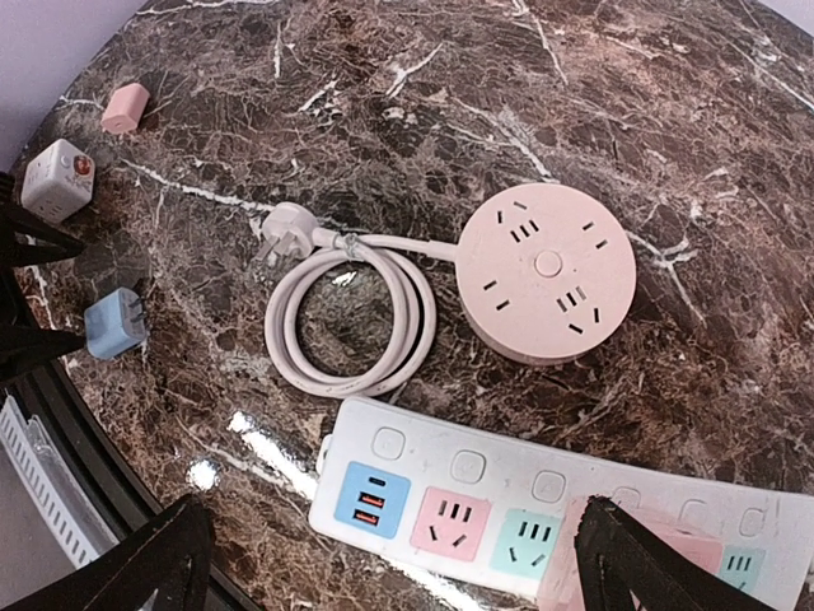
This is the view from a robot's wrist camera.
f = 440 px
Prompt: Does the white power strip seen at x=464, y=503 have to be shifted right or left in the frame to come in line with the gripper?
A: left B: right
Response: A

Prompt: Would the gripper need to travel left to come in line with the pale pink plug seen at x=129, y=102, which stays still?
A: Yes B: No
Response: A

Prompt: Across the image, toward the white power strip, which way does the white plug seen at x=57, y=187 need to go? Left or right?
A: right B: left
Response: A

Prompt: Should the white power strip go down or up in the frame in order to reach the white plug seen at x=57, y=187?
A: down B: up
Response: B

